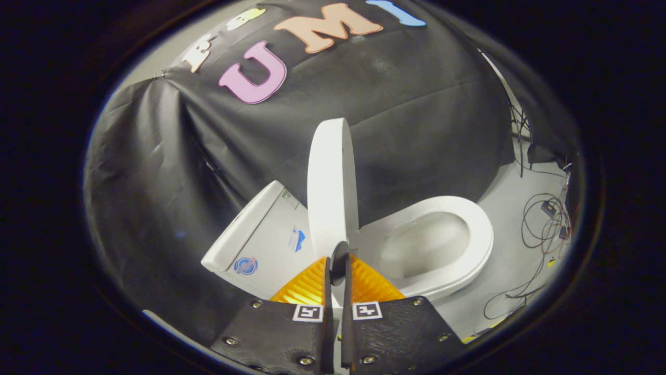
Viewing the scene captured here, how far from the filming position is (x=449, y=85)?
435 millimetres

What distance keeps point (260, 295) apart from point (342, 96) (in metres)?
0.782

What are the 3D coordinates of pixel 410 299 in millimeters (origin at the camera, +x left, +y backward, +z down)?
(-38, -67, 63)

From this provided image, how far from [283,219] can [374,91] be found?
23.87 inches

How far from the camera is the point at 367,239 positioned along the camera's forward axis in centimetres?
49.7

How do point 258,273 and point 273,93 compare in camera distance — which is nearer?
point 258,273

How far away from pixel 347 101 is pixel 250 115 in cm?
43.5

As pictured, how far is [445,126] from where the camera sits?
1.796 ft

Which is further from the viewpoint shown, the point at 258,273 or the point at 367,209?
the point at 367,209

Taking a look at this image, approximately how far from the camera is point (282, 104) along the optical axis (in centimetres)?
59.2

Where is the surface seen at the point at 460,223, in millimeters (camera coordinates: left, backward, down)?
(-336, -374, 92)

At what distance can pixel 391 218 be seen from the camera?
1.697 feet

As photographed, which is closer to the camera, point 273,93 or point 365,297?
point 365,297

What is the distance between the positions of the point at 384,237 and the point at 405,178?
14.16 inches

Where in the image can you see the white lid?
[332, 182]

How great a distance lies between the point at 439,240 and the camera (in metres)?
0.433

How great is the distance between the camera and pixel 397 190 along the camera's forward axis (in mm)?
753

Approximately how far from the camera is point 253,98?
569 mm
